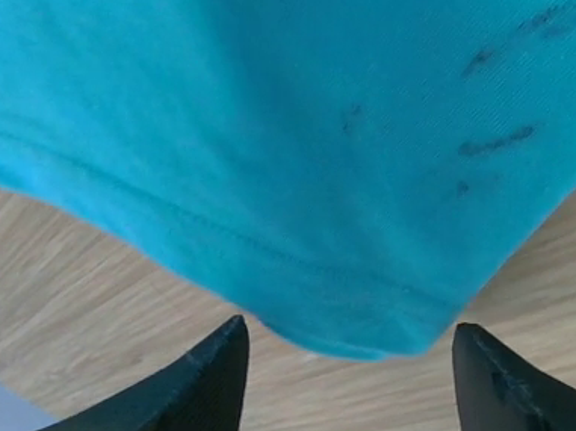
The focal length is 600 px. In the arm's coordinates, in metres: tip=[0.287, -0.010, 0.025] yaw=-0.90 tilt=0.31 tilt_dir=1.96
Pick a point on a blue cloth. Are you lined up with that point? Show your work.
Blue cloth: pixel (325, 99)
Spot straight below the gripper: (355, 329)
Error right in the picture ≈ -0.006 m
Error up in the picture ≈ 0.061 m
Picture right, in the arm's axes = (cos(yaw), sin(yaw)) = (cos(-0.90), sin(-0.90)) = (0.622, -0.783)
Picture up, in the arm's axes = (-sin(yaw), cos(yaw)) = (0.783, 0.622)
Move = error right · picture right + error up · picture up = -0.006 · (0.622, -0.783) + 0.061 · (0.783, 0.622) = (0.044, 0.043) m
New position = tip + move = (0.287, -0.010) + (0.044, 0.043) = (0.331, 0.033) m
Distance to move = √(0.044² + 0.043²) = 0.062 m
Lined up (within 0.02 m)? 0.062 ≥ 0.02, so no
